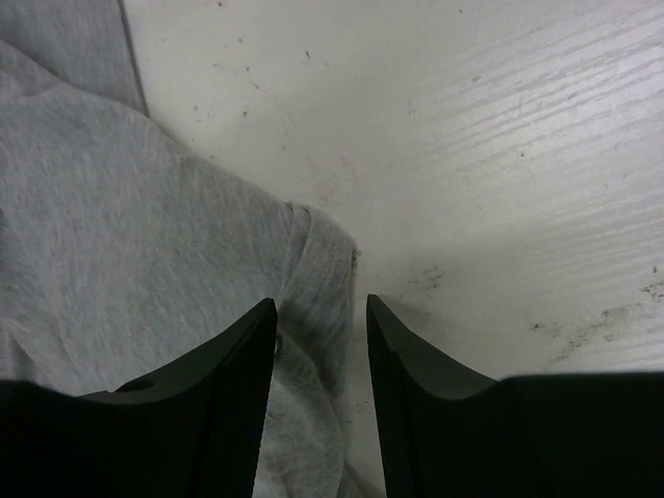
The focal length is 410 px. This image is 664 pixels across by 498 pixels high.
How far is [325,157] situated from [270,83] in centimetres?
3.9

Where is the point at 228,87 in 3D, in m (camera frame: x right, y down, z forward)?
(-0.044, -0.070, 0.171)

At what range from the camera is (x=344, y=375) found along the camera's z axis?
0.535ft

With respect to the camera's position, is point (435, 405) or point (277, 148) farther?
point (277, 148)

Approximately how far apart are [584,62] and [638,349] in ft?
0.28

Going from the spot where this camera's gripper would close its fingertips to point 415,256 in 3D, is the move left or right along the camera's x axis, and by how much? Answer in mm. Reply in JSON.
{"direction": "right", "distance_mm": 34}

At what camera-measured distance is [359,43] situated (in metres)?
0.15

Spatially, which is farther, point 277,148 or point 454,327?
point 277,148

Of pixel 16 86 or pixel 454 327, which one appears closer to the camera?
pixel 454 327

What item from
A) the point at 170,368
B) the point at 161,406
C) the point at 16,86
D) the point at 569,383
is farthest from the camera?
the point at 16,86

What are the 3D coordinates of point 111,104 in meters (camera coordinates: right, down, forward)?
(-0.104, -0.070, 0.190)

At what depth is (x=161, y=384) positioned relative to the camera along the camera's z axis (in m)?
0.07

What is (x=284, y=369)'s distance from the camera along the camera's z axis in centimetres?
16.4

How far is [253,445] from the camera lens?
106 mm

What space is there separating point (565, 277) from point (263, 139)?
4.80 inches

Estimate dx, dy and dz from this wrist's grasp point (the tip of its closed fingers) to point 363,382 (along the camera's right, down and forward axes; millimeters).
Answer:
(17, 32, 12)

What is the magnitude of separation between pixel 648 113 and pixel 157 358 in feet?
0.71

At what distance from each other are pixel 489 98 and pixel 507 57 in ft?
0.04

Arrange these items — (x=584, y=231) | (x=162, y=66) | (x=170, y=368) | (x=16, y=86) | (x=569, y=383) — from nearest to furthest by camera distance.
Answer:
(x=569, y=383) → (x=170, y=368) → (x=584, y=231) → (x=162, y=66) → (x=16, y=86)

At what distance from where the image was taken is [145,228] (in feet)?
0.63

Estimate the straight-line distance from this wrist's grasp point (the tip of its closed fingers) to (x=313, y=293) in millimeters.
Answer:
11

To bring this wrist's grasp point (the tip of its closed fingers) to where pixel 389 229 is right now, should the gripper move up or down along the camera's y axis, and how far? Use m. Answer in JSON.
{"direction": "up", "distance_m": 0.028}

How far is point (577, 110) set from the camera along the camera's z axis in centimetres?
12.1

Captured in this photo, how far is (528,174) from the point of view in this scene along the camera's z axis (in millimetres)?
128

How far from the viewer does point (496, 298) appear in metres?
0.14

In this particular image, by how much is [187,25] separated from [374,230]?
0.404ft

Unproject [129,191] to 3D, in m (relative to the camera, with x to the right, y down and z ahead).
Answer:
(-0.098, -0.029, 0.193)
